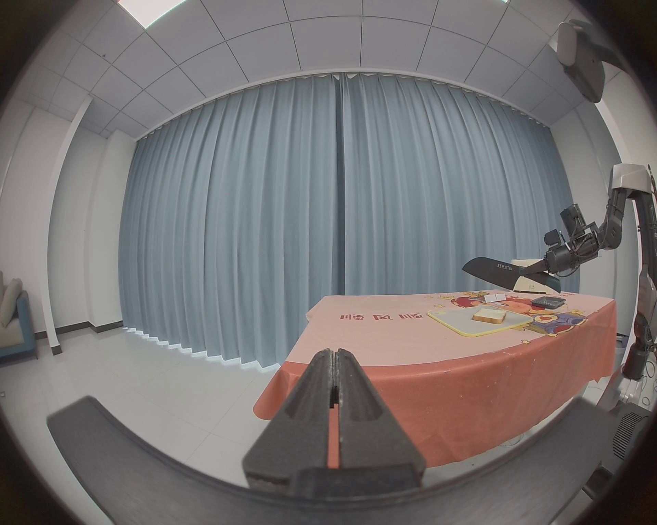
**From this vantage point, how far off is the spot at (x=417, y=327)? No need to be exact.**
38 cm

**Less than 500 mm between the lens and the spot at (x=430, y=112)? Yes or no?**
no

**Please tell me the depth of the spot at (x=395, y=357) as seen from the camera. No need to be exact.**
26 cm

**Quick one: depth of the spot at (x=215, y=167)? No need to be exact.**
137 cm

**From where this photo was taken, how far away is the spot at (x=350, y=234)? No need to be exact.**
125 cm

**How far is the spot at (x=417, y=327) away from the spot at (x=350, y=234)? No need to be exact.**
93 cm

